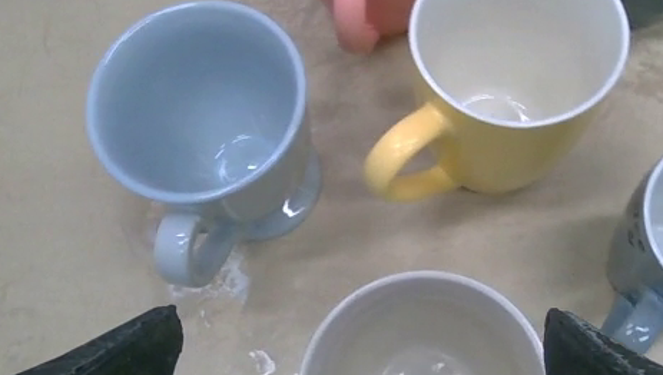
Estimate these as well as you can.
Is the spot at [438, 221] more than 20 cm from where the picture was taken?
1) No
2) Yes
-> 2
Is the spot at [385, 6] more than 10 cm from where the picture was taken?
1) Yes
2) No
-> 1
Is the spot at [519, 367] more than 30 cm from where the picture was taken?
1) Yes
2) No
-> 2
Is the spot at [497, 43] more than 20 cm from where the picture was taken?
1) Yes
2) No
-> 1
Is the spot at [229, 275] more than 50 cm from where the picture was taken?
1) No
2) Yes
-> 1
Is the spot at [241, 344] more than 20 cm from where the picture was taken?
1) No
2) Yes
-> 2
